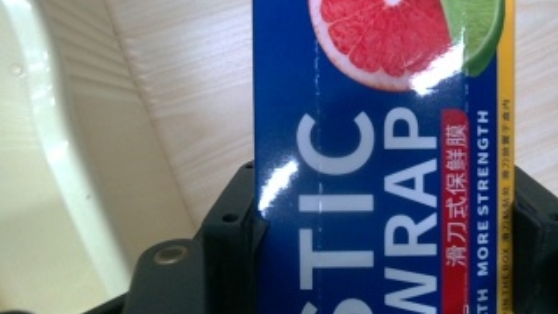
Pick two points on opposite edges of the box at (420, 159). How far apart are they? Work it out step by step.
True size ≈ 5.4 cm
Opposite edges: (255, 159), (513, 159)
Size in pixels = 513 - 255 = 258 px
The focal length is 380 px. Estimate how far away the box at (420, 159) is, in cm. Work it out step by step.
Depth = focal length · true size / size in pixels = 380 · 5.4 / 258 = 8.0 cm
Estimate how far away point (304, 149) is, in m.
0.08
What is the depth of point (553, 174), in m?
0.35
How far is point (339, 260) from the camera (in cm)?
7.8
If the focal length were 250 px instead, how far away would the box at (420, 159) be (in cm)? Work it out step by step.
Depth = focal length · true size / size in pixels = 250 · 5.4 / 258 = 5.2 cm
